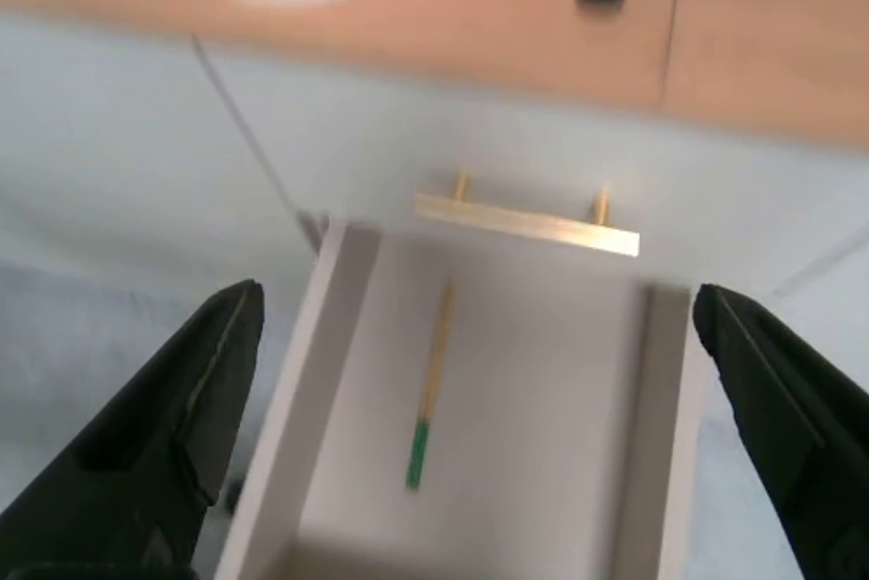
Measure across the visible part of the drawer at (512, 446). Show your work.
True span ≈ 35.2 cm
Endpoints: (269, 412), (691, 471)
Apparent span = √((691 − 269)² + (471 − 412)²) = 426 px
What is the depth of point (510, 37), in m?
0.263
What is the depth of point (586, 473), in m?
0.586
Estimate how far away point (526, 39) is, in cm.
26.2
